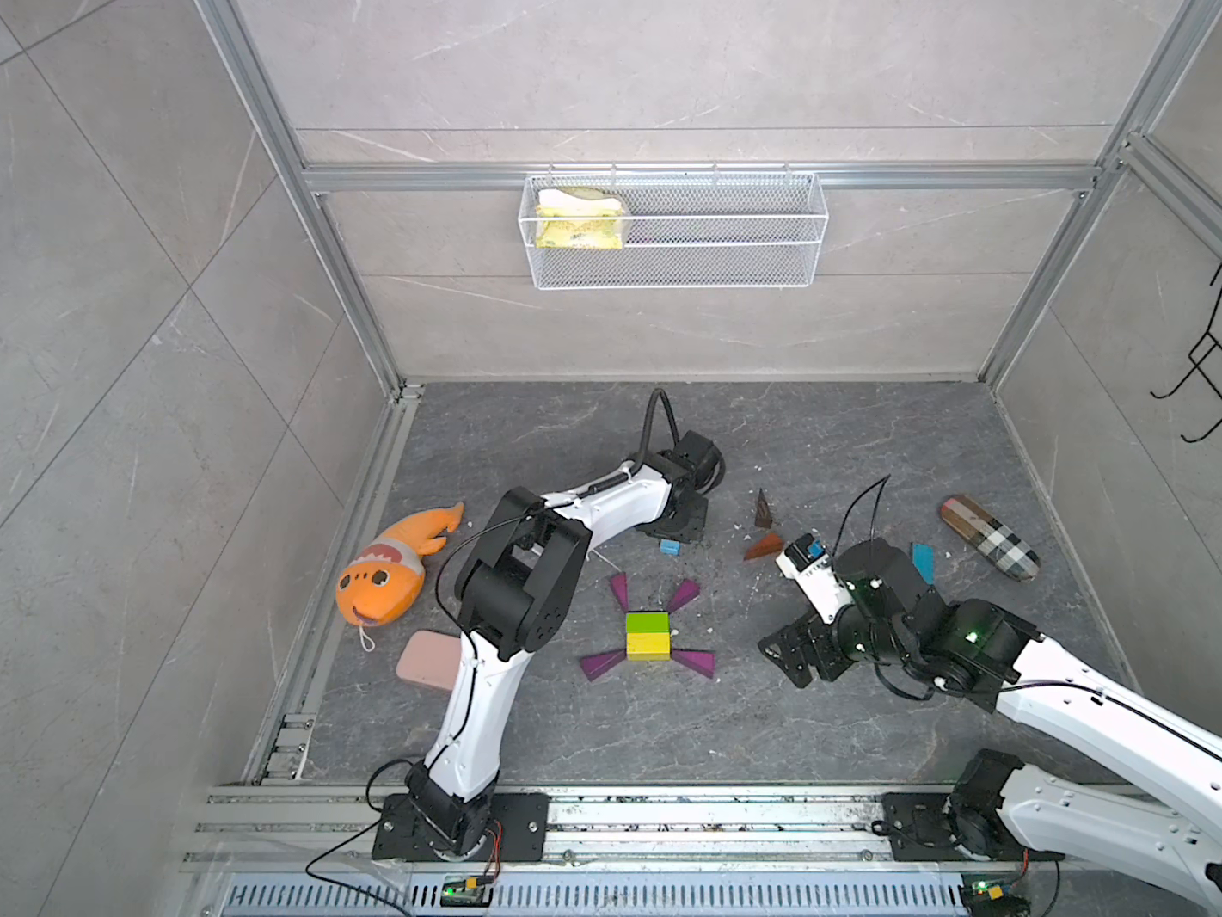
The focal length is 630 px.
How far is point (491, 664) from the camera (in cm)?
58.1
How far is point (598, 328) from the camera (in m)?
1.18
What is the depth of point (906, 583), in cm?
58.4
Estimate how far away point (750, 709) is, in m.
0.84
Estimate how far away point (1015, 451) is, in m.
1.16
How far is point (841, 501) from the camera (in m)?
1.05
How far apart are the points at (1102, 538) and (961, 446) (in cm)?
25.7
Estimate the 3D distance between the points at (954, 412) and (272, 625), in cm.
119.7
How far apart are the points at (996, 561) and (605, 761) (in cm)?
64.4
